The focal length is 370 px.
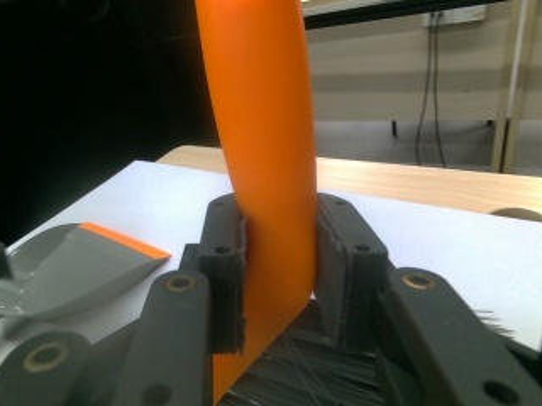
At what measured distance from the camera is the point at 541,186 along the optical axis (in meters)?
0.386

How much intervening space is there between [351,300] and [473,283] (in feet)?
0.818

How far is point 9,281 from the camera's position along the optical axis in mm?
371

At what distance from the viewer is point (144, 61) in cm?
122.0

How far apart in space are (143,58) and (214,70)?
1.289 meters

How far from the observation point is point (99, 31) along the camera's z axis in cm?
114.2

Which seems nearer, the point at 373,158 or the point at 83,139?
the point at 83,139

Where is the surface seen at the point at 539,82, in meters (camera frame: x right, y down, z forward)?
(0.819, -0.371, 1.184)

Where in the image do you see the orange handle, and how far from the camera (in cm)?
[266, 153], 8.5 cm

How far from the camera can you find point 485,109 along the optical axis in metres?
1.285

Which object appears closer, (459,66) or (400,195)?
(400,195)

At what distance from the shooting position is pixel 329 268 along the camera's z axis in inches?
3.46

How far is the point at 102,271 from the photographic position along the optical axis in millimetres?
386

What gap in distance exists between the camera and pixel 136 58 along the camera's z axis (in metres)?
1.257

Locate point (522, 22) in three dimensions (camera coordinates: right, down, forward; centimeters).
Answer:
(72.5, -52.3, 111.5)

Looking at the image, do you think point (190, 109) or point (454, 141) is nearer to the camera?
point (190, 109)

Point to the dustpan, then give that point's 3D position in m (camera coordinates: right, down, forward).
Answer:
(66,271), at (-0.232, 0.078, 0.400)

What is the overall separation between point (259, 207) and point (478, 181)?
397 mm

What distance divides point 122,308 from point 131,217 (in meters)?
0.167
